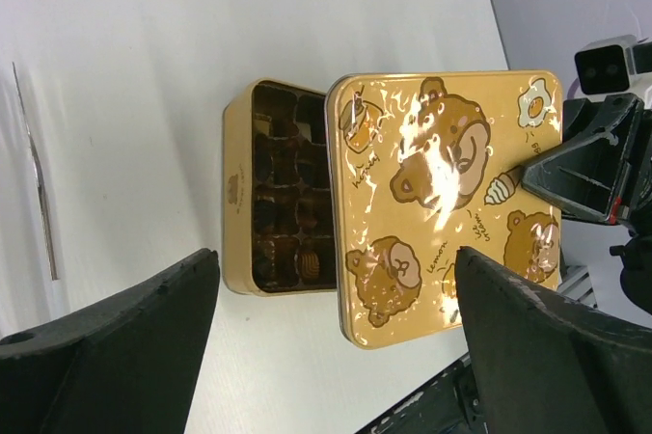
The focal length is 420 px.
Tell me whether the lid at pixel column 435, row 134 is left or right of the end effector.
right

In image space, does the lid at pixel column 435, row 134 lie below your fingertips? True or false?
false

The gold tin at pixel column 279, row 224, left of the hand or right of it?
left

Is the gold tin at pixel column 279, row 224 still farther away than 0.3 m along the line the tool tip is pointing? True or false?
false

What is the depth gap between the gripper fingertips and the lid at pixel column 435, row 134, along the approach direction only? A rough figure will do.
0.13 m

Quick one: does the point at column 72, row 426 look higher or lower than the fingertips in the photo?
lower

